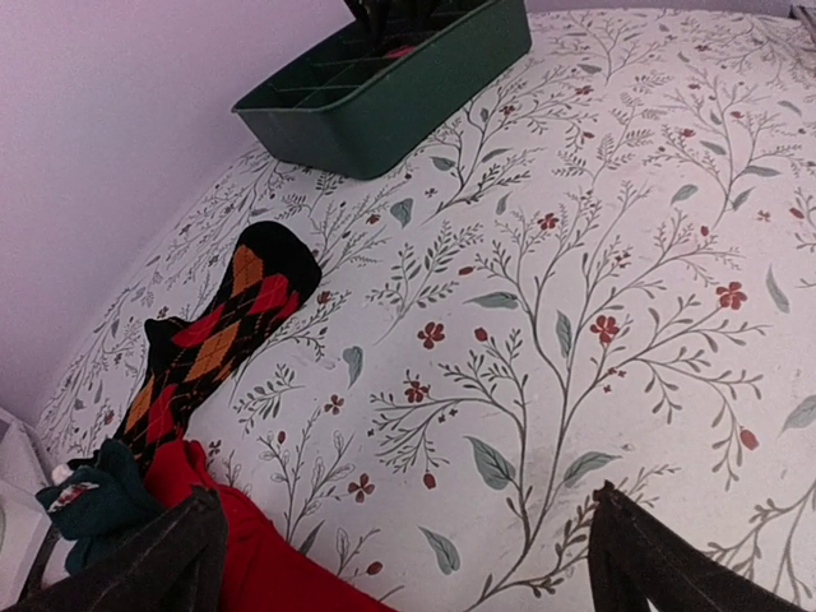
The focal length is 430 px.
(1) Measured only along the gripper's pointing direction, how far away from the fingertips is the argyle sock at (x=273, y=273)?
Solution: The argyle sock at (x=273, y=273) is 23.5 centimeters ahead.
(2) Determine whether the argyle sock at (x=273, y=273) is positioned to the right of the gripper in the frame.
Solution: Nope
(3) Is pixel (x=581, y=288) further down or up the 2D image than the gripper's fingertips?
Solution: Pixel (x=581, y=288) is further up in the 2D image.
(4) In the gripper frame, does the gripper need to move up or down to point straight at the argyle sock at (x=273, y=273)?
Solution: Go down.
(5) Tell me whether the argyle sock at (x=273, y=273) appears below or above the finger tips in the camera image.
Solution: The argyle sock at (x=273, y=273) appears above the finger tips in the camera image.
